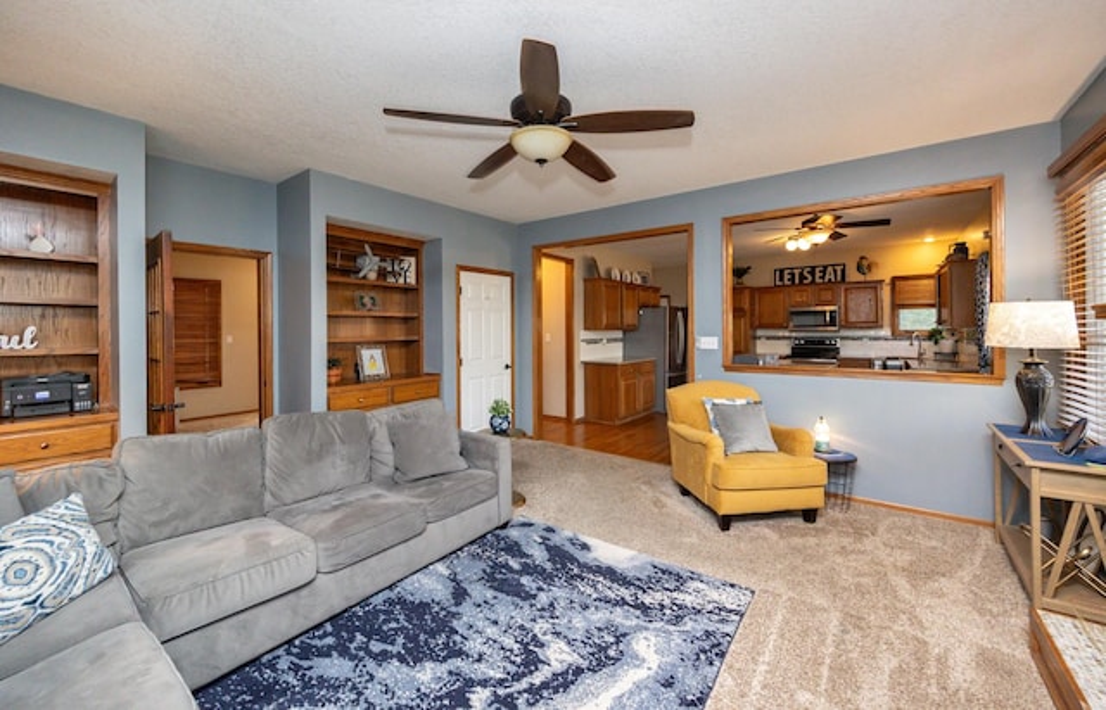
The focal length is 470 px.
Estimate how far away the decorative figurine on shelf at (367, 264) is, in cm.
471.7
